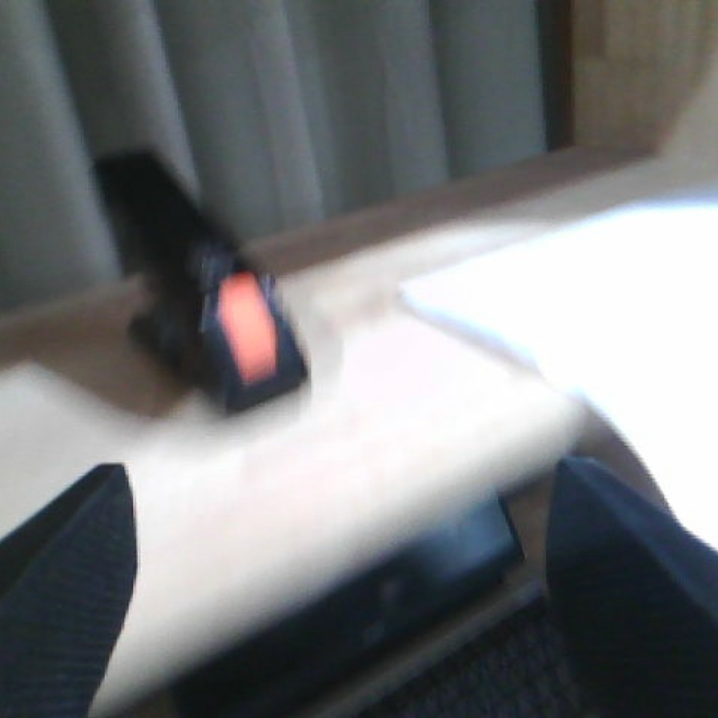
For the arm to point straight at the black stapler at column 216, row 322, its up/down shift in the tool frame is 0.033 meters down.
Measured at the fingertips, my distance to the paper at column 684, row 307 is 0.266 meters.
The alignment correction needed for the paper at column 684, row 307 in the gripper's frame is 0.158 meters right and 0.043 meters down.
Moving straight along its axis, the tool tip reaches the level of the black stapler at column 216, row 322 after 0.170 meters.
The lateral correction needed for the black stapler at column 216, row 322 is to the left.
